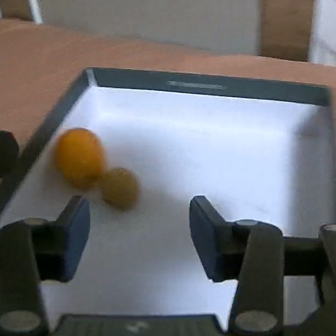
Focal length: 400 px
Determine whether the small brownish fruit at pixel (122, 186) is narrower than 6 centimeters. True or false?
True.
